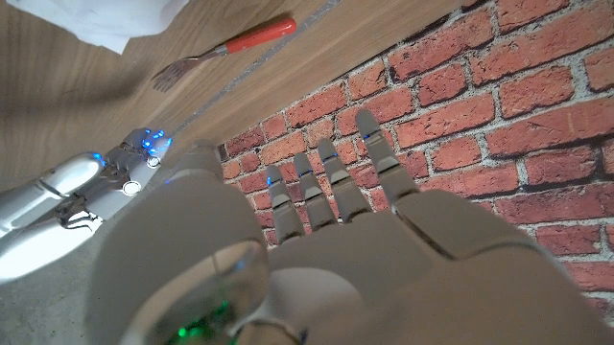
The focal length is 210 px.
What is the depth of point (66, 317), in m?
0.774
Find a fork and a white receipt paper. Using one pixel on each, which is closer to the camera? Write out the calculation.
Fork: pixel (165, 80), depth ≈ 29.5 cm
White receipt paper: pixel (106, 22), depth ≈ 17.4 cm
Depths: 17.4 < 29.5
Closer: white receipt paper
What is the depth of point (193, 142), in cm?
64.3
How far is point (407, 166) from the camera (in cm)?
50.9
